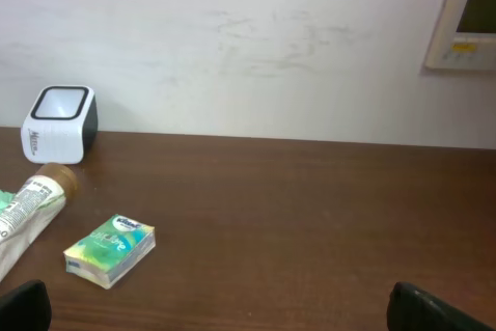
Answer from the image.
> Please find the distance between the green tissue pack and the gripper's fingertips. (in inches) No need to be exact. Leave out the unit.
10
